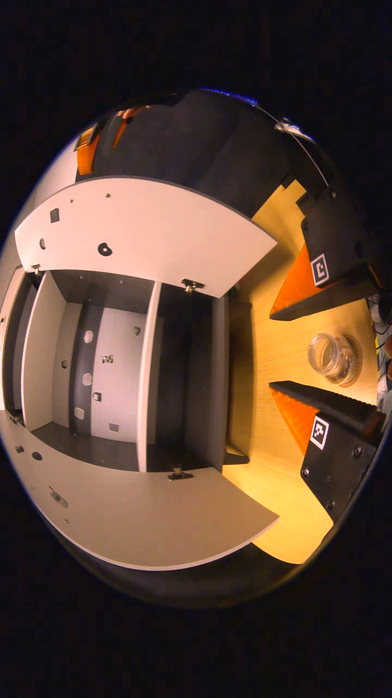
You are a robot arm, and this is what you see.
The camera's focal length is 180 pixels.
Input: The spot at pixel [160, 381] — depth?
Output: 57.5 cm
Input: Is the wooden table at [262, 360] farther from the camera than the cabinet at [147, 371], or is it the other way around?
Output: the wooden table
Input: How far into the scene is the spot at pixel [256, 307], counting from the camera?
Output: 46.6 cm
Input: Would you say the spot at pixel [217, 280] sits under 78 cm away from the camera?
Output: yep
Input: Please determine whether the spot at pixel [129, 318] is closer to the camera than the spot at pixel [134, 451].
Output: nope
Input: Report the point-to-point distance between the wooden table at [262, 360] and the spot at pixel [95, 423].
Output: 65.2 cm
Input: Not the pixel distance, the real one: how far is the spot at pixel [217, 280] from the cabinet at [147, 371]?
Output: 25.8 cm
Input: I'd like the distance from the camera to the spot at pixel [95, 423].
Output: 47.6 cm
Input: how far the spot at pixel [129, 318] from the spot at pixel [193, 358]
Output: 31.1 cm
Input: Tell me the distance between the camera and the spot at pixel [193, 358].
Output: 56.8 cm
